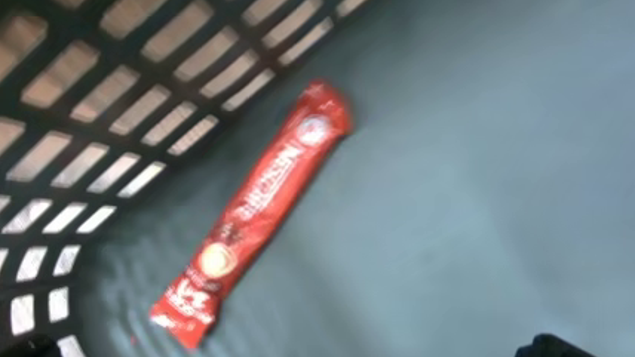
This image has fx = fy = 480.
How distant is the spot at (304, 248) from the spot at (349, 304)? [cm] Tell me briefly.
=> ~3.7cm
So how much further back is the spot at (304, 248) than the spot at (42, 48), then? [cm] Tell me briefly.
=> Around 11.5cm, I think.
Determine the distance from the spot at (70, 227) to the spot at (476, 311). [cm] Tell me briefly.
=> About 20.7cm, straight-line.
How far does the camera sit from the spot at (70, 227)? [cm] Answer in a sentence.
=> That's 23.8cm.
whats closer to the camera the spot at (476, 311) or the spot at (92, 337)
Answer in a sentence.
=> The nearer one is the spot at (476, 311).
